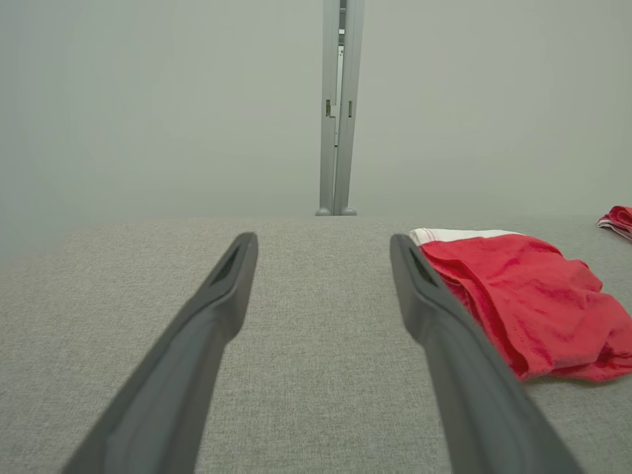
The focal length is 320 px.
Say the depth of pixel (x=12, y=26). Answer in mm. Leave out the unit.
581
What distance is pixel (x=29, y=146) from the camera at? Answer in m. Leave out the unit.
0.700
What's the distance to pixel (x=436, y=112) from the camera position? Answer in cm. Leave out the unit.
73.8
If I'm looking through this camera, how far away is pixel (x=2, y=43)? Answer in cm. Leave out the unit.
59.4
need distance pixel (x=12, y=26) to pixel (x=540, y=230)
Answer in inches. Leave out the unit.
40.4
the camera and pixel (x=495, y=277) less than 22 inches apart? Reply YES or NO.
YES
